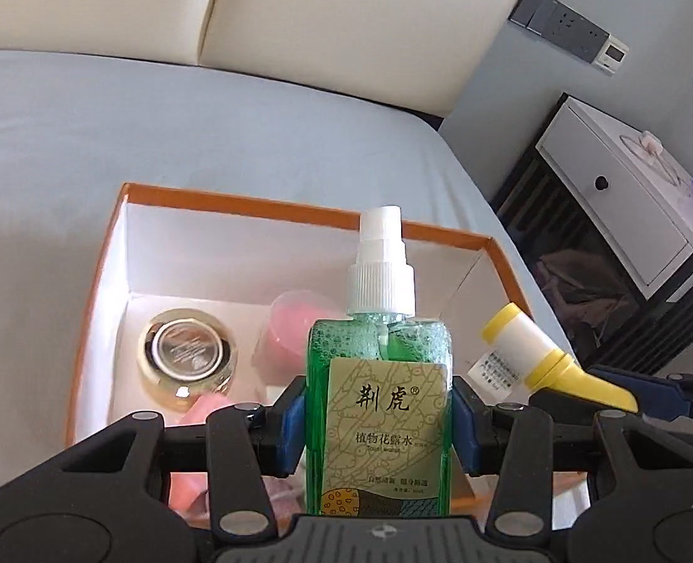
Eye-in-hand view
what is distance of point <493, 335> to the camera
194 millimeters
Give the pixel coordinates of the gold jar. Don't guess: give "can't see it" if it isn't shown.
<188, 356>
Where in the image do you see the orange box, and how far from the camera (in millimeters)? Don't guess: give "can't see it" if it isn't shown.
<312, 211>, 334 millimeters
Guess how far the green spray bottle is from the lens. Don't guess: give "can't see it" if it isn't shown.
123 millimeters
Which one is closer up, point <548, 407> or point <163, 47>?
Point <548, 407>
